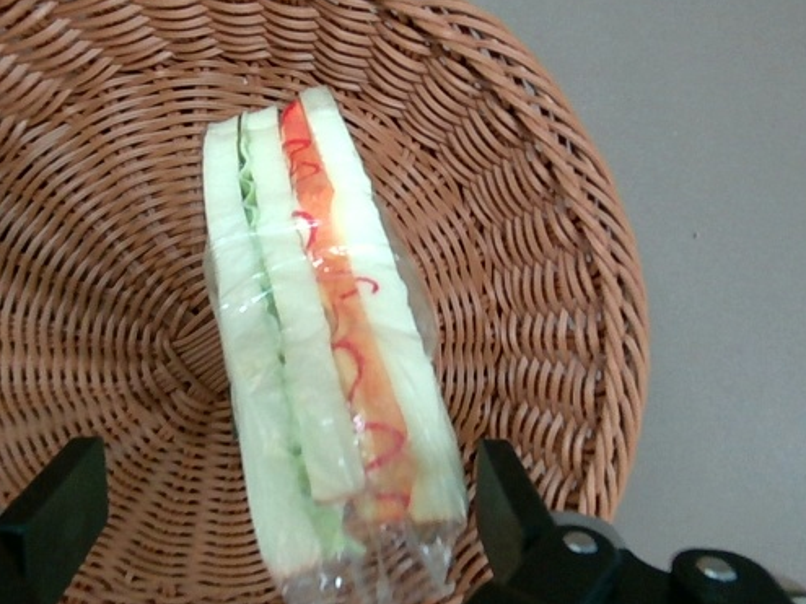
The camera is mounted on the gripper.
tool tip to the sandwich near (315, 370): 0.031 m
